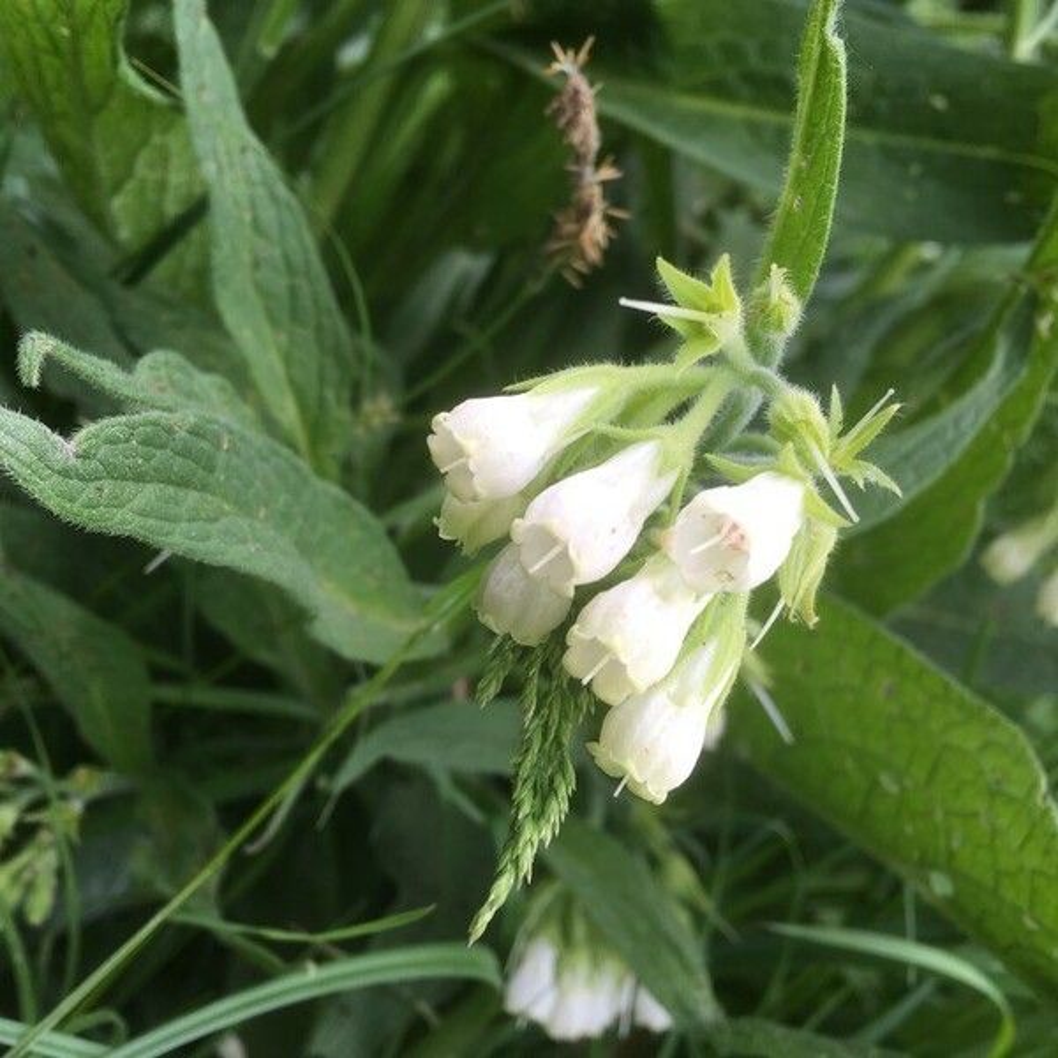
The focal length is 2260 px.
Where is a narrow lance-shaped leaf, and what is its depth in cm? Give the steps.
Position in the image: (635, 919)
Edges: (565, 826), (711, 1020)
Size in the image = √((711 - 565)² + (1020 - 826)²) = 243 px
Physical size ≈ 2.8 cm
Depth = focal length × physical size / size in the image = 2260 × 2.8 / 243 = 26.0 cm
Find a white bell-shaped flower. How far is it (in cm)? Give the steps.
Position in the image: (503, 439)
Edges: (438, 468), (596, 392)
Size in the image = √((596 - 438)² + (468 - 392)²) = 175 px
Physical size ≈ 1.5 cm
Depth = focal length × physical size / size in the image = 2260 × 1.5 / 175 = 19.4 cm
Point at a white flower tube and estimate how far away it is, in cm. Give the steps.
Position in the image: (672, 718)
Edges: (621, 780), (743, 619)
Size in the image = √((743 - 621)² + (780 - 619)²) = 202 px
Physical size ≈ 1.7 cm
Depth = focal length × physical size / size in the image = 2260 × 1.7 / 202 = 19.0 cm
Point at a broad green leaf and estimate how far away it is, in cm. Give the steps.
Position in the image: (138, 381)
Edges: (18, 351), (253, 415)
Size in the image = √((253 - 18)² + (415 - 351)²) = 244 px
Physical size ≈ 2.3 cm
Depth = focal length × physical size / size in the image = 2260 × 2.3 / 244 = 21.3 cm
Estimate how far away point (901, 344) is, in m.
0.312
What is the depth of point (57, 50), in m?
0.229
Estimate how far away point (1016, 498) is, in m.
0.293
